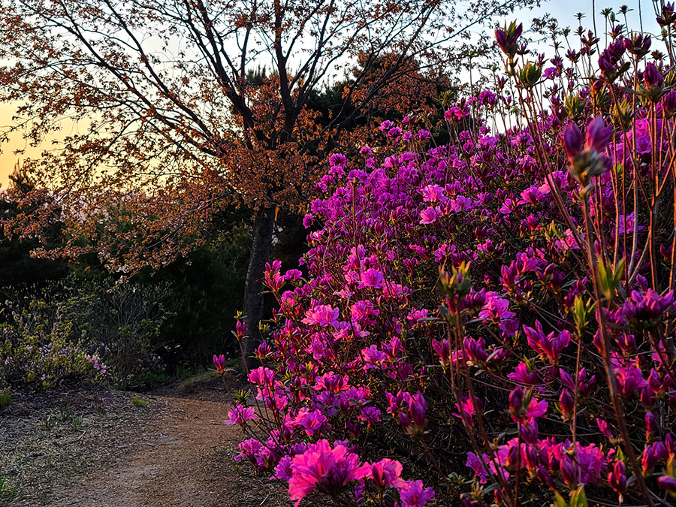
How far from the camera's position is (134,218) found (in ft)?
30.1

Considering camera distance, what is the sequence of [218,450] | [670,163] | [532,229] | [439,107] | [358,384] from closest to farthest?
[670,163] → [532,229] → [358,384] → [218,450] → [439,107]

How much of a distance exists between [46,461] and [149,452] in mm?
660

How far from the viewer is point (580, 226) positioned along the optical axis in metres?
2.23

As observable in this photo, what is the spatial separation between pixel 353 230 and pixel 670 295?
1828 mm

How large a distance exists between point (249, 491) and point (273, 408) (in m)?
0.98

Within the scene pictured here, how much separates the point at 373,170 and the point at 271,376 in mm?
1436

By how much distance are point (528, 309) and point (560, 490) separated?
96cm

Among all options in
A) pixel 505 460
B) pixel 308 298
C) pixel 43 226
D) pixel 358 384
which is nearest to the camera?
pixel 505 460

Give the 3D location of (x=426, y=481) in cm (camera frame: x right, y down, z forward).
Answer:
(32, 84, 244)

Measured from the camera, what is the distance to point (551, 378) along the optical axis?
57.5 inches

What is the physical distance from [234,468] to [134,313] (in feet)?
22.9

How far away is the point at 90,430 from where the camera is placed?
470 cm

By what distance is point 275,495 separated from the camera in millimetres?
3126

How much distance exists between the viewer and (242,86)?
29.3ft

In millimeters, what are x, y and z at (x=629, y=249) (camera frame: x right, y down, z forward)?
(889, -12, 2121)

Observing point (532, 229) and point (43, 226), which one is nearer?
point (532, 229)

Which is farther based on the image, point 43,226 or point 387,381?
point 43,226

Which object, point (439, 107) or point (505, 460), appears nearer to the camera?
point (505, 460)

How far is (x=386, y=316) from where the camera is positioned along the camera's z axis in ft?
8.06

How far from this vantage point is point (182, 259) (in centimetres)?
1155

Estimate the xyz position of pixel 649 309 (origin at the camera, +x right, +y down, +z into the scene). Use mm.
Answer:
(517, 95, 1159)

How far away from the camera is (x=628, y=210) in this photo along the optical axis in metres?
2.27
